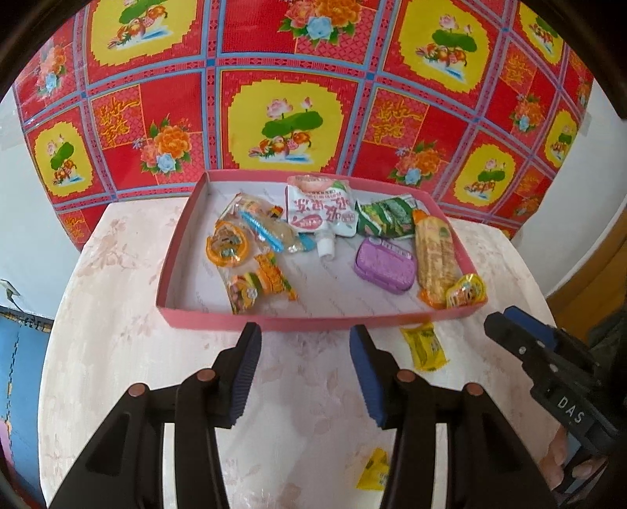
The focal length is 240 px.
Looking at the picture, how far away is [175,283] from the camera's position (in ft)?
0.555

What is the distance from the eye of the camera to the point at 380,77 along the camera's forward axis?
0.168 meters

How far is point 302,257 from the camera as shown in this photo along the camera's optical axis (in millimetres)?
217

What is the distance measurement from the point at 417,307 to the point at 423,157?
180mm

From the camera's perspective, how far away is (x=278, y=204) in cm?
25.7

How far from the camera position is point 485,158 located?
0.233 meters

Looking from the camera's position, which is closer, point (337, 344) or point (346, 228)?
point (337, 344)

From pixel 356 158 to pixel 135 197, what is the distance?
27.4cm

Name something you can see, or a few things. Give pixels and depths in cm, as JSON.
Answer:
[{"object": "purple case", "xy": [384, 266], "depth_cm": 20.2}, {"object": "long yellow cracker pack", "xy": [435, 255], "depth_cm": 20.5}, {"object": "green packet", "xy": [386, 219], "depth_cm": 21.4}, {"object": "white spout pouch", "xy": [319, 210], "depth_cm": 21.9}, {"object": "pink tray", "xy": [274, 322], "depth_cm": 15.2}, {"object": "yellow jelly cup", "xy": [466, 292], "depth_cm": 18.2}]

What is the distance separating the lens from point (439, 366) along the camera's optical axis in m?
0.153

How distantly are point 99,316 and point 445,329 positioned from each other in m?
0.311

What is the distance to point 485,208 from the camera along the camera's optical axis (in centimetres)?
31.1

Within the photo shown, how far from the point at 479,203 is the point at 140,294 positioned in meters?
0.460

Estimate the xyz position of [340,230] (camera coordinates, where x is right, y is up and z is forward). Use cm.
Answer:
(3.6, 3.6, 22.7)

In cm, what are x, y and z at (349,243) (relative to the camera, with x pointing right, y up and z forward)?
(4.6, 2.4, 23.6)

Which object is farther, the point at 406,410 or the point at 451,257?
the point at 451,257

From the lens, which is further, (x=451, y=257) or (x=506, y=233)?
(x=506, y=233)

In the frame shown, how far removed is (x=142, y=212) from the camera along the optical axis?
0.225 meters
